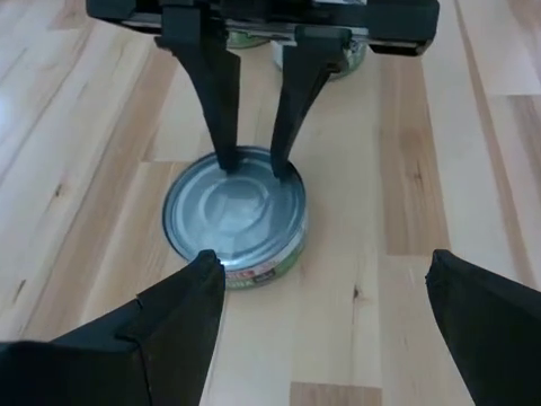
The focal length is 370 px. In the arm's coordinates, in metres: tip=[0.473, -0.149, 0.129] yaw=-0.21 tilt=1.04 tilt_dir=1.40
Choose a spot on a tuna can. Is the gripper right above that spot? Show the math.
Tuna can: pixel (234, 214)
Going straight down, the gripper lands at: (325, 372)
Error right in the image ~ -0.049 m
Error up in the image ~ 0.081 m
Image right, in the arm's axes = (cos(yaw), sin(yaw)) = (cos(-0.21), sin(-0.21)) = (0.978, -0.208)
Image up, in the arm's axes = (-sin(yaw), cos(yaw)) = (0.208, 0.978)
Move = error right * image right + error up * image up = -0.049 * (0.978, -0.208) + 0.081 * (0.208, 0.978) = (-0.031, 0.089) m
New position = tip + move = (0.473, -0.149) + (-0.031, 0.089) = (0.442, -0.060) m
Length of the move = sqrt((-0.031)**2 + 0.089**2) = 0.094 m
Lined up (within 0.02 m)? 0.094 >= 0.02, so no
